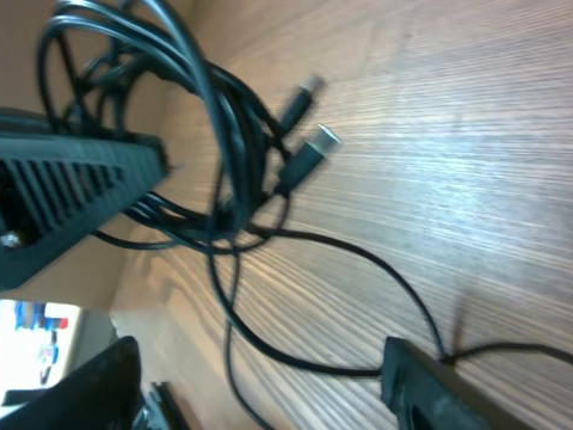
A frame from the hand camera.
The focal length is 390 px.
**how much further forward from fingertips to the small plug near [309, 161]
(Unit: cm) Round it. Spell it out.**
five centimetres

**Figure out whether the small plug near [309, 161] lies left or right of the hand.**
right

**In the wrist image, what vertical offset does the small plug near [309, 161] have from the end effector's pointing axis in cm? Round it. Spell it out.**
four centimetres up

